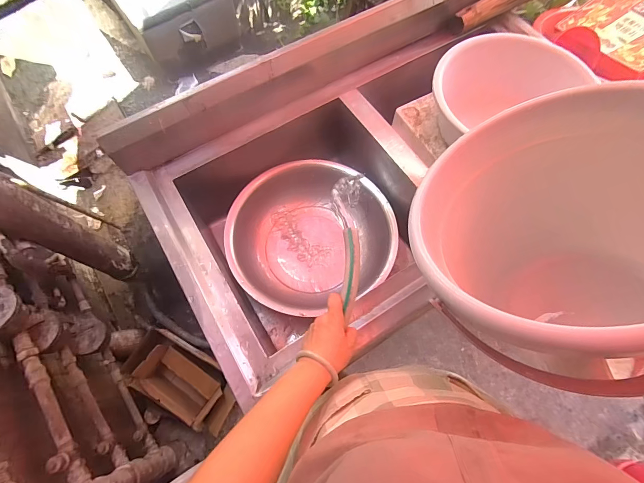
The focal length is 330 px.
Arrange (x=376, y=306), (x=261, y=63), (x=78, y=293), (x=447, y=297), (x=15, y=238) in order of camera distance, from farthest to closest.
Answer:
(x=78, y=293) → (x=15, y=238) → (x=261, y=63) → (x=376, y=306) → (x=447, y=297)

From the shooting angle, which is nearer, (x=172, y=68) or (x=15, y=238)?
(x=15, y=238)

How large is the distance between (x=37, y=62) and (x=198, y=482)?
2218 millimetres

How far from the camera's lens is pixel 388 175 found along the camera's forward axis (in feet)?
2.619

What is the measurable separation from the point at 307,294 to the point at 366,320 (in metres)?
0.264

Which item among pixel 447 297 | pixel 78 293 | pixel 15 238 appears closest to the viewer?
pixel 447 297

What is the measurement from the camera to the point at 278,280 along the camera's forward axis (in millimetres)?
829

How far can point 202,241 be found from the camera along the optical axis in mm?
648

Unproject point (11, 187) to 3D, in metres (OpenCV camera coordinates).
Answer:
(-0.680, -0.118, 0.732)

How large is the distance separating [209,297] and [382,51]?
706mm

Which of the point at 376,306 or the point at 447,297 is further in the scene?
the point at 376,306

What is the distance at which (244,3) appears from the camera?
1.683 m

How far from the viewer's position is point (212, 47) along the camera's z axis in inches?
63.89

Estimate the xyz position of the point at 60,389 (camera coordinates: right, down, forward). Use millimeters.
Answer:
(-681, 387, 871)

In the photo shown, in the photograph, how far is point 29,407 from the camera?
73.8cm

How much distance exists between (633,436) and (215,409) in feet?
4.366

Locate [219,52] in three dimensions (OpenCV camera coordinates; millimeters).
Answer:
(-509, -935, 1652)

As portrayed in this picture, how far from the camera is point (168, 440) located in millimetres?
1021

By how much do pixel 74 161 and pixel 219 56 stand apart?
84.6 centimetres

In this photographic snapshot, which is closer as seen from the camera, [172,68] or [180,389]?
[180,389]

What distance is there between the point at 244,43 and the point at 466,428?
1.924 metres

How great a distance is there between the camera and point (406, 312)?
0.579 m

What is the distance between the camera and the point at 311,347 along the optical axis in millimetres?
451
